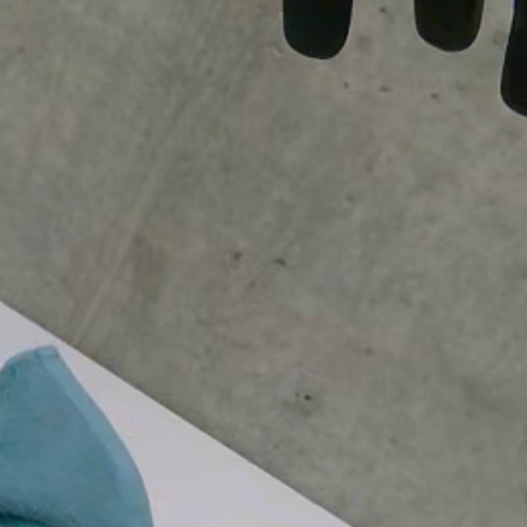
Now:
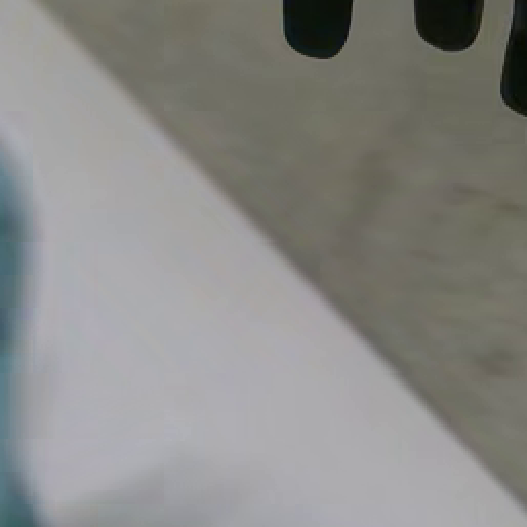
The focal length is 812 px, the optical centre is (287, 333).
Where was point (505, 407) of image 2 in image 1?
[322, 443]
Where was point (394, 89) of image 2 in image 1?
[147, 173]
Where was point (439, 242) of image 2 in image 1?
[224, 306]
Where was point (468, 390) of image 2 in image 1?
[286, 437]
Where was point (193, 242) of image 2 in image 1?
out of view
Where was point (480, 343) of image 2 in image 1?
[285, 390]
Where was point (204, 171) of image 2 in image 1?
out of view
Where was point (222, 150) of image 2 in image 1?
out of view
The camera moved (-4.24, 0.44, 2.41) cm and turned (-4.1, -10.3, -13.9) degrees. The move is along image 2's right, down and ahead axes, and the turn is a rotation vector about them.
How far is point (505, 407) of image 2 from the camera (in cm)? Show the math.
In image 1: (322, 443)
Lens distortion: small
With the camera's turn undone = (322, 443) rotated by (4.1, 10.3, 13.9) degrees = (448, 409)
Shift in x = 448 - 505 = -57 px
Pixels from centre = 448 - 287 = 161 px
Depth = (focal length · move right - pixels from centre · move ahead) / shift = (812 · (-4.24) - 161 · 2.41) / (-57) = (-3442.88 - 388.01) / (-57) = -3830.89 / (-57) = 67.2 cm
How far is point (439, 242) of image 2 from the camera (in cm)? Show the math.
In image 1: (224, 306)
Lens distortion: small
With the camera's turn undone = (224, 306) rotated by (4.1, 10.3, 13.9) degrees = (385, 251)
Shift in x = 385 - 439 = -54 px
Pixels from centre = 385 - 287 = 98 px
Depth = (focal length · move right - pixels from centre · move ahead) / shift = (812 · (-4.24) - 98 · 2.41) / (-54) = (-3442.88 - 236.18) / (-54) = -3679.06 / (-54) = 68.1 cm
